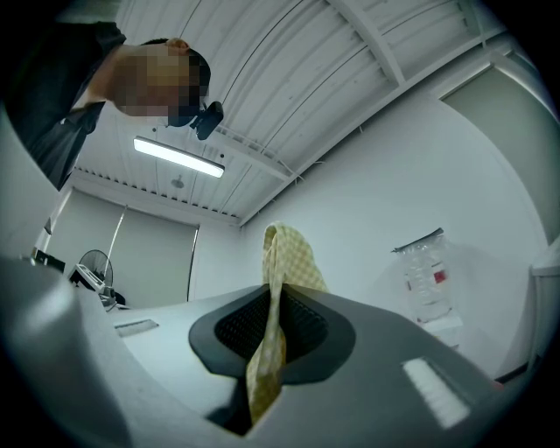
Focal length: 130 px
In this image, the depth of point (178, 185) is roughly 156 centimetres.
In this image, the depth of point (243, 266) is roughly 274 centimetres.
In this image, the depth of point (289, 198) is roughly 202 centimetres.
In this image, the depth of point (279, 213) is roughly 212 centimetres.
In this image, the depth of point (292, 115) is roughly 123 centimetres.
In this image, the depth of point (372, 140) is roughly 109 centimetres.
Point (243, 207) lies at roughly 278 centimetres from the camera.
